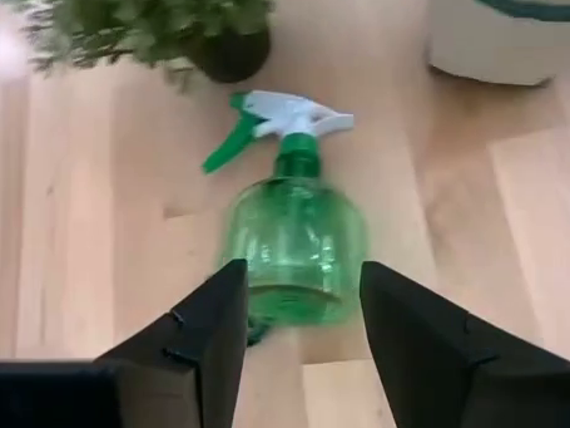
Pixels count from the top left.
Question: What's the straight distance from the green spray bottle at (x=298, y=231) over to the surface at (x=367, y=121) in millimetres? Digits only.
Answer: 125

Question: Range to the surface at (x=272, y=255) in millimetres? Digits only.
Answer: 193

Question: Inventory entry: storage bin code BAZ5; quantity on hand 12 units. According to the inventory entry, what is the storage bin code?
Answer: BAZ5

Question: If you measured from the camera, would the green spray bottle at (x=298, y=231) or the surface at (x=416, y=93) be closer?
Answer: green spray bottle at (x=298, y=231)

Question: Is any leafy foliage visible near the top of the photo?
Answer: Yes, at the upper left.

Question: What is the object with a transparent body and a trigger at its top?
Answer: It is a spray bottle.

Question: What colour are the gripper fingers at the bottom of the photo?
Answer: The gripper fingers are black.

